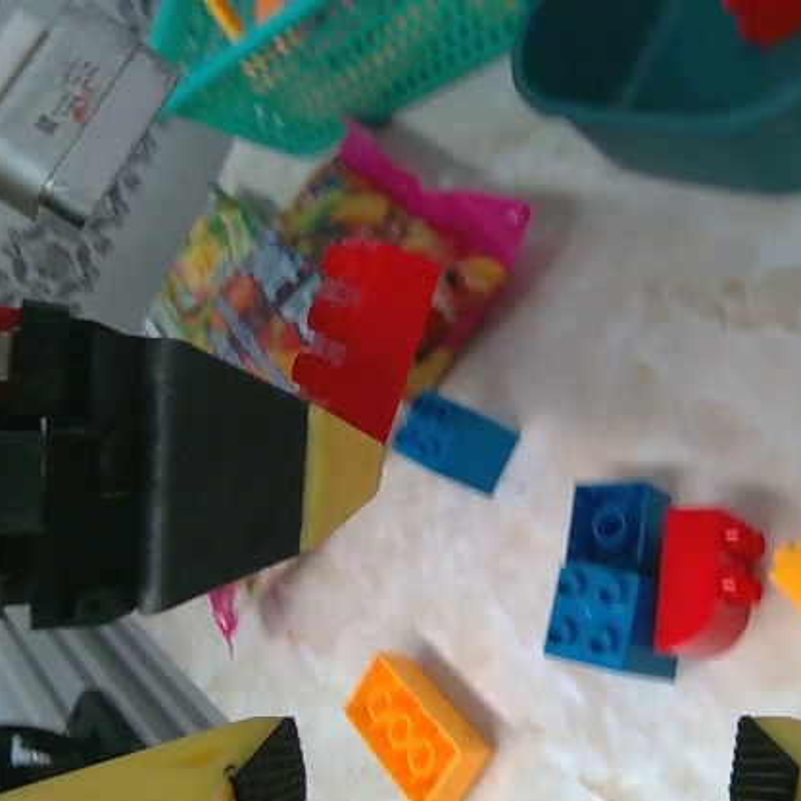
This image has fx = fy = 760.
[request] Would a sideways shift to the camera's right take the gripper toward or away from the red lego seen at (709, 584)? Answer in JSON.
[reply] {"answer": "toward"}
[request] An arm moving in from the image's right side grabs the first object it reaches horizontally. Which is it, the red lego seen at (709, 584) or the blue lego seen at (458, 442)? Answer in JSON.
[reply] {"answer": "the red lego"}
